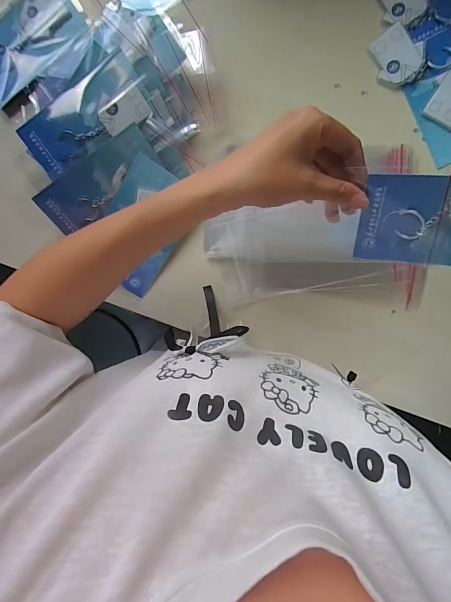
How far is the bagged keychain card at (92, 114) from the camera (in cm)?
33.9
